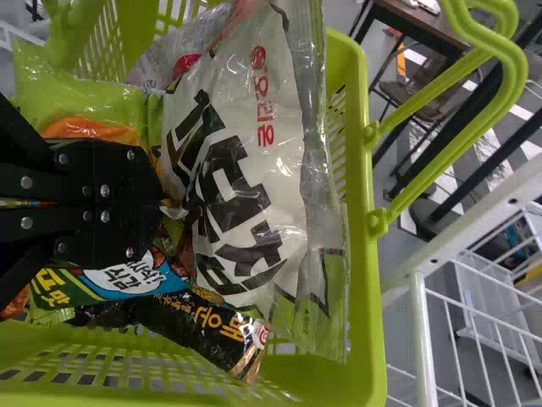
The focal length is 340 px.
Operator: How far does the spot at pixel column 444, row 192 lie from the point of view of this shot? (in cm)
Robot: approximately 236.9 centimeters
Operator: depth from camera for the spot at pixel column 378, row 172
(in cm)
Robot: approximately 226.7 centimeters
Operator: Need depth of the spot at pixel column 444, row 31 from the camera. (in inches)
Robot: approximately 41.9 inches
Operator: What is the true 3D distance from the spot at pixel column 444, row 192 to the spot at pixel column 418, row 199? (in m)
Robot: approximately 0.355 meters
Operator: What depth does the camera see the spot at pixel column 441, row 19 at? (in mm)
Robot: approximately 1234 millimeters
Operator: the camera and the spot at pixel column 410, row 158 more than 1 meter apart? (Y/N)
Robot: Y
